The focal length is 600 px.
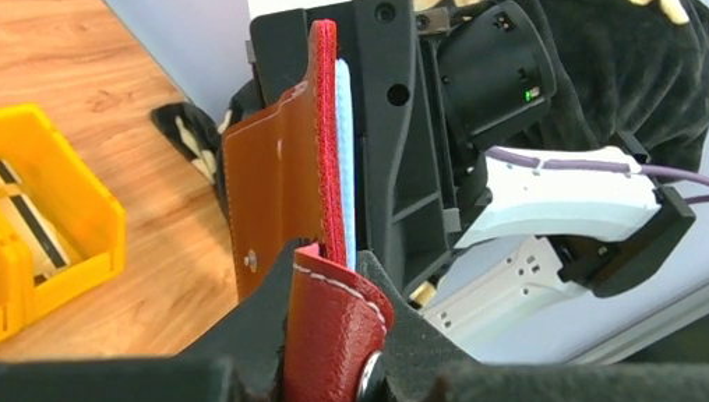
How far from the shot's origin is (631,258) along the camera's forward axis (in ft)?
1.619

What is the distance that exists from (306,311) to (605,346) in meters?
0.927

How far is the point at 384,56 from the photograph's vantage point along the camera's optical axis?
20.5cm

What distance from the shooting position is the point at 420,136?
0.220 m

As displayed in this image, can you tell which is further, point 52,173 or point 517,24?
point 52,173

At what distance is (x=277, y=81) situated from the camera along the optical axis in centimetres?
21.0

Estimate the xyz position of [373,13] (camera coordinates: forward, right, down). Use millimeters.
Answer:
(210, 7, -66)

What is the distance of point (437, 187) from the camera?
225mm

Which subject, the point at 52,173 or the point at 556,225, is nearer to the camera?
the point at 556,225

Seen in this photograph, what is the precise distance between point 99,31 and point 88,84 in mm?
130

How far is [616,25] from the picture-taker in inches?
24.07

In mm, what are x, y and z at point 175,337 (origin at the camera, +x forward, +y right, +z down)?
(625, -186, 141)

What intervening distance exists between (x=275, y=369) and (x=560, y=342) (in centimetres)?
93.1

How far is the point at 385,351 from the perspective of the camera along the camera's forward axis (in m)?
0.082

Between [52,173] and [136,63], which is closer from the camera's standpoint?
[52,173]

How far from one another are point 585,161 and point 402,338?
39.9 cm

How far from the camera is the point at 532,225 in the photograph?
0.429 m

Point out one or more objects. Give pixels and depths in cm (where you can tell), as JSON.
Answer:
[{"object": "bin", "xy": [80, 205], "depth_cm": 57.2}, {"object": "striped card", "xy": [24, 214]}, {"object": "holder", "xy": [275, 189]}]
